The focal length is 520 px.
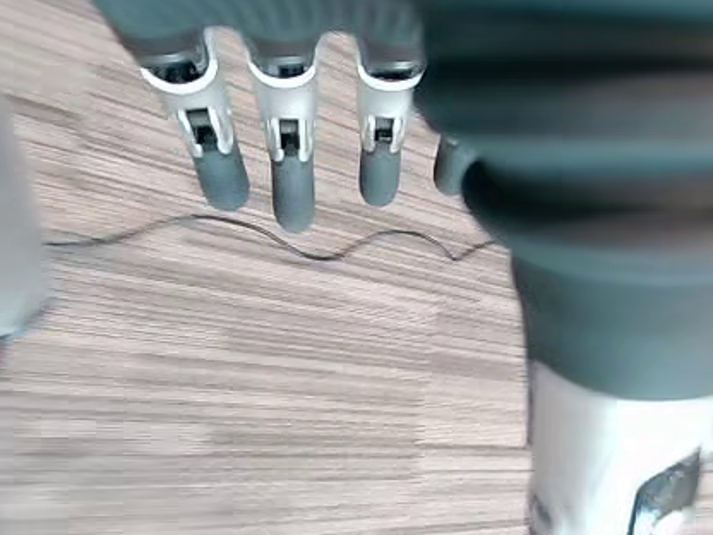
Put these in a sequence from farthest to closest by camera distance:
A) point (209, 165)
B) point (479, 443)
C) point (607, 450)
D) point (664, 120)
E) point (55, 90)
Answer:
point (479, 443)
point (55, 90)
point (209, 165)
point (607, 450)
point (664, 120)

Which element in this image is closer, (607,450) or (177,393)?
(607,450)

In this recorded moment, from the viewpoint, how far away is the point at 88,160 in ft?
1.783

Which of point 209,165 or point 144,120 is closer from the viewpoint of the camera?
point 209,165

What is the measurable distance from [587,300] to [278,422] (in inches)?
23.68

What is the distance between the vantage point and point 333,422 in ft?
2.155

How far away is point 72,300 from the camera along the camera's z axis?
0.521 meters

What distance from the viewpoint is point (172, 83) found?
0.119 meters

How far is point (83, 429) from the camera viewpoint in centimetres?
51.0

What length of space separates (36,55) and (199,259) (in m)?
0.243

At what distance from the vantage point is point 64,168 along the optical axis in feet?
1.742

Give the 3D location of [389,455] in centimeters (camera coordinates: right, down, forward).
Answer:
(4.6, 26.1, 69.5)

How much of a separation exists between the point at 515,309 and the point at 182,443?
54.8cm

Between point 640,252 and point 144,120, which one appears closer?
point 640,252

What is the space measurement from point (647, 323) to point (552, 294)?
0.43 inches

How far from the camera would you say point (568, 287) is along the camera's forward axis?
0.061 meters

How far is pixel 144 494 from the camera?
1.743 feet

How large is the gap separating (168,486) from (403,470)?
1.049 feet

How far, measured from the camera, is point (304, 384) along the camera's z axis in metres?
0.642

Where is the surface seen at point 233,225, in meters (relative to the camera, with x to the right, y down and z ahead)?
(-0.145, -0.048, 0.618)

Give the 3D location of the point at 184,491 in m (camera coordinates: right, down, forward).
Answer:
(-0.193, 0.249, 0.553)

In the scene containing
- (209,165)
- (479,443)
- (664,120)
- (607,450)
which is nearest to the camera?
(664,120)

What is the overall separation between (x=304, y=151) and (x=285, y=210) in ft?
0.096
